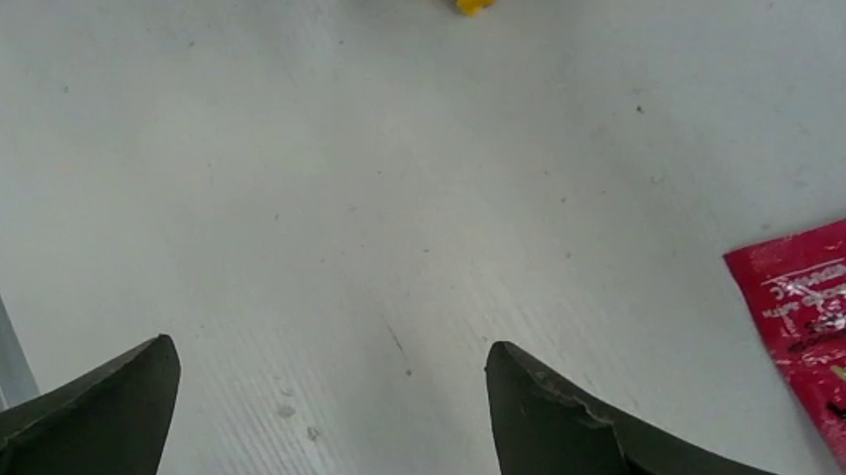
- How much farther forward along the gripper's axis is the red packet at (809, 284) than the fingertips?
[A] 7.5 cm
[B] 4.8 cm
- A
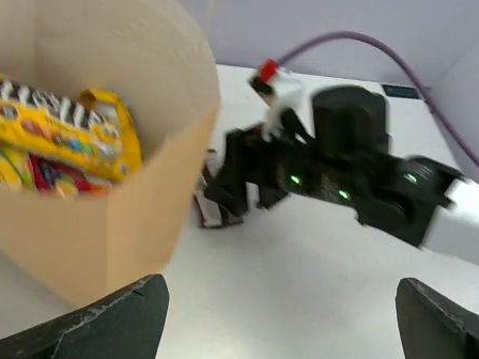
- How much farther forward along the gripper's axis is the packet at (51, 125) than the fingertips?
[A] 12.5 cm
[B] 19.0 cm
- B
